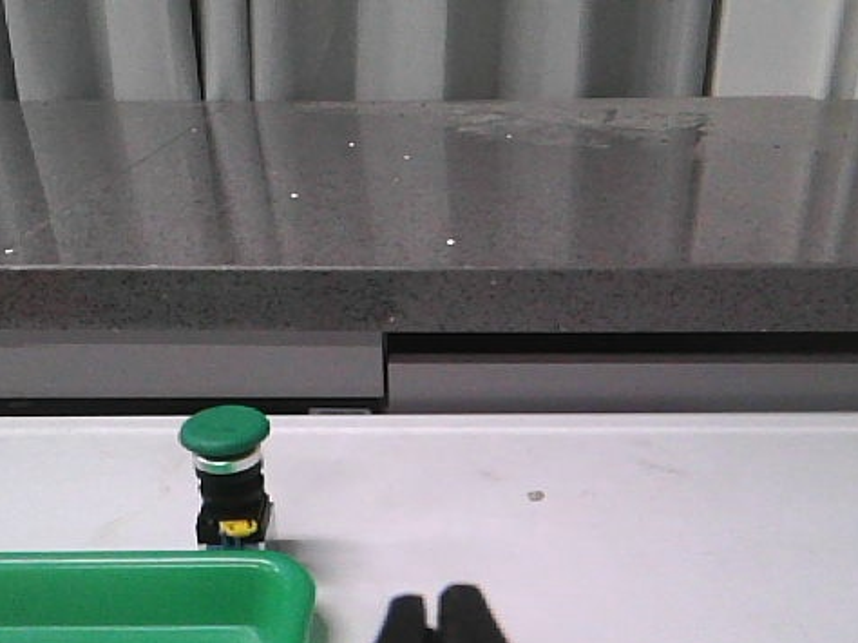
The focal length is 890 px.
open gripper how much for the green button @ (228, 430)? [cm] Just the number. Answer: 3.7
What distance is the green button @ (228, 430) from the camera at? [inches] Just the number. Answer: 15.1
